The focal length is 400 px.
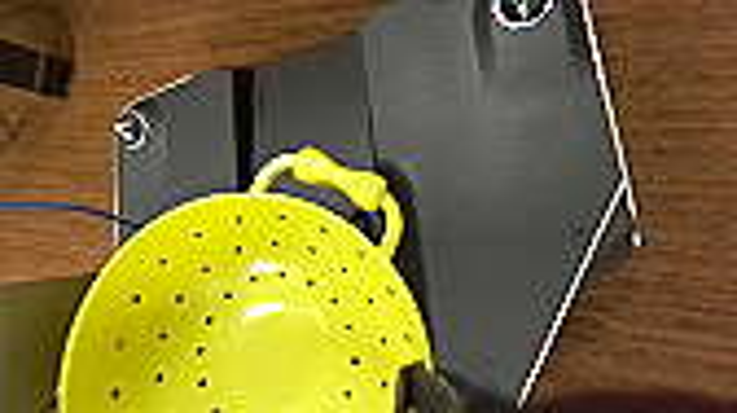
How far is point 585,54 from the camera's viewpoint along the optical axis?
370mm

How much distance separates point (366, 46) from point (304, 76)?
0.120m

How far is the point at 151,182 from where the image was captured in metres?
0.567

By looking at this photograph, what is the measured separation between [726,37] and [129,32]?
106.9 cm

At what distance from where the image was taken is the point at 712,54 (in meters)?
0.448

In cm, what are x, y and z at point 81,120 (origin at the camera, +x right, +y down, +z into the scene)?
(-67.0, -20.1, 92.6)

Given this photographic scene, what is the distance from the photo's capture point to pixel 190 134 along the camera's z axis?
1.812 ft

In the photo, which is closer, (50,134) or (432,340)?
(432,340)

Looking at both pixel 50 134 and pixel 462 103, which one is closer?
pixel 462 103

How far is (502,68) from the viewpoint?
39.7 cm

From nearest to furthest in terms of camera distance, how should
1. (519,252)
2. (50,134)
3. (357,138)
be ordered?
1. (519,252)
2. (357,138)
3. (50,134)

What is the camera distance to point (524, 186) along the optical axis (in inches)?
14.74

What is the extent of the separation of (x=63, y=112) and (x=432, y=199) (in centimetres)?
98.0

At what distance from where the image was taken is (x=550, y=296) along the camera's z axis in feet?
1.140

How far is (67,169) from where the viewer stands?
0.955m

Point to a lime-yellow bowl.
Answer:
(243, 331)

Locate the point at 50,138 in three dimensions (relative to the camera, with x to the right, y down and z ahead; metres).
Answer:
(-0.775, -0.167, 0.968)

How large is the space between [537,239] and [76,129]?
103.7 centimetres
